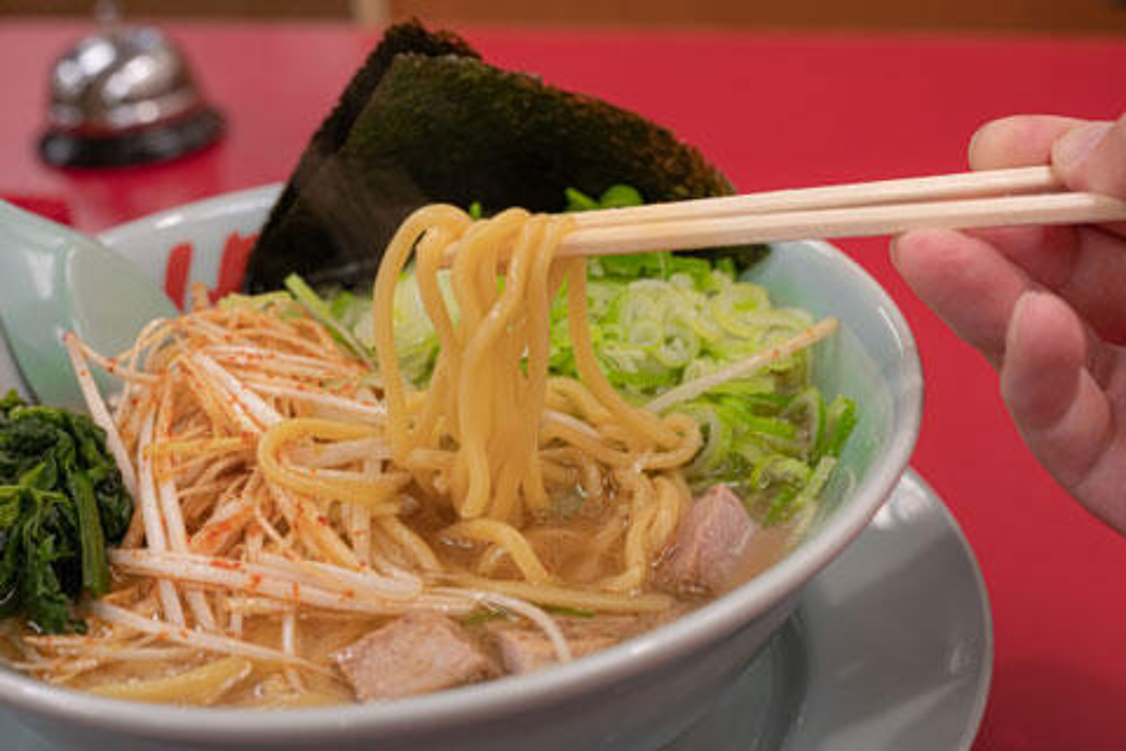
- wondering how long the bell base is
(Unit: cm) Roughly is fine. Digits only.
= 8
- The nori seaweed sheet at <458, 163>: how long (cm)? Roughly is fine. Digits only.
= 12
